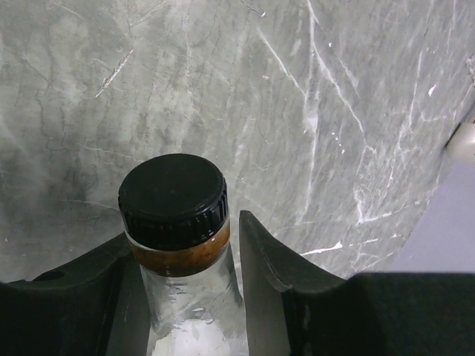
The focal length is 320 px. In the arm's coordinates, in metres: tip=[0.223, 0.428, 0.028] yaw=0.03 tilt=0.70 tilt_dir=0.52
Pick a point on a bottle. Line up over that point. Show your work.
Bottle: at (172, 190)
Going straight down, the gripper lands at: (177, 197)
Gap right in the image ~ -0.029 m
Gap up in the image ~ 0.043 m
Image right, in the arm's axes = (cos(yaw), sin(yaw)) = (cos(0.03), sin(0.03)) = (1.000, 0.030)
Image up, in the arm's axes = (-sin(yaw), cos(yaw)) = (-0.030, 1.000)
Move = gap right * image right + gap up * image up = -0.029 * (1.000, 0.030) + 0.043 * (-0.030, 1.000) = (-0.030, 0.042) m
Target = tip + move = (0.223, 0.428) + (-0.030, 0.042) = (0.193, 0.470) m
Distance to move = sqrt((-0.030)**2 + 0.042**2) = 0.052 m
Lined up before moving (within 0.02 m)? 0.052 >= 0.02, so no
